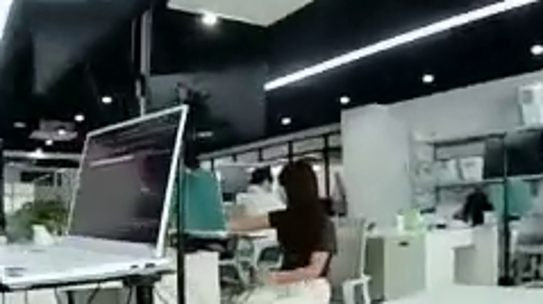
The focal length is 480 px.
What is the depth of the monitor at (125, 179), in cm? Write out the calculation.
True size ≈ 21.5 cm
Opposite edges: (115, 240), (137, 119)
Size in pixels = √((137 - 115)² + (240 - 119)²) = 123 px
Depth = focal length × true size / size in pixels = 480 × 21.5 / 123 = 83.9 cm
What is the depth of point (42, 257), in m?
0.732
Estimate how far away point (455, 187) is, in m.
5.308
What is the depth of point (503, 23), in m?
4.462
